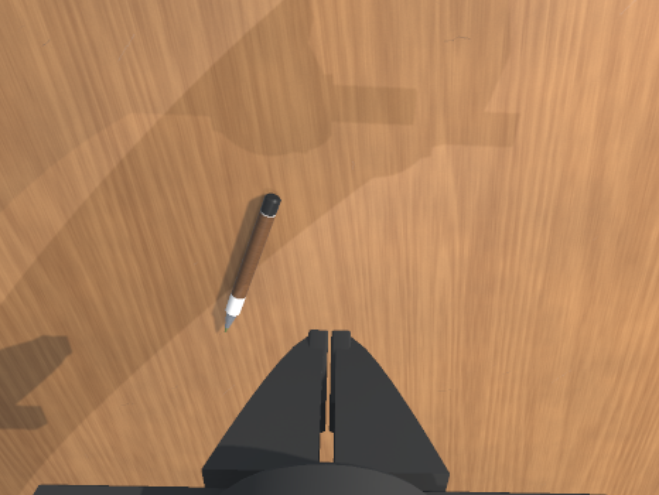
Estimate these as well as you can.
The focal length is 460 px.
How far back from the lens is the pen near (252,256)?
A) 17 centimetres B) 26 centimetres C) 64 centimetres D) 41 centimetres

B) 26 centimetres

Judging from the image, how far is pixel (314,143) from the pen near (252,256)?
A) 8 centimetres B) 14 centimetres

A) 8 centimetres

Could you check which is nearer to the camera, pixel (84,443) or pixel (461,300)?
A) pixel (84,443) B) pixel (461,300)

B) pixel (461,300)

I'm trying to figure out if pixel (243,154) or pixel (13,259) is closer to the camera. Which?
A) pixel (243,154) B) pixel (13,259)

A) pixel (243,154)

